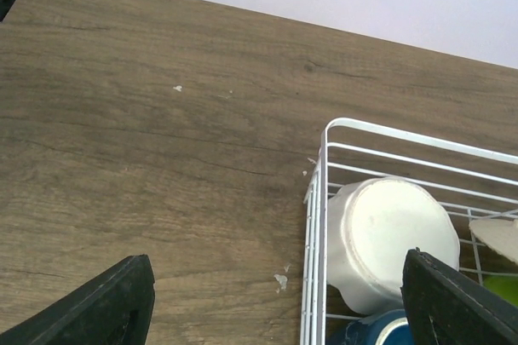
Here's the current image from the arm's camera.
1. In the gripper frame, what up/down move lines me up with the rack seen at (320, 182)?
Down 0.059 meters
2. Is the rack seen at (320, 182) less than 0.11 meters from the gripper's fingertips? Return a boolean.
False
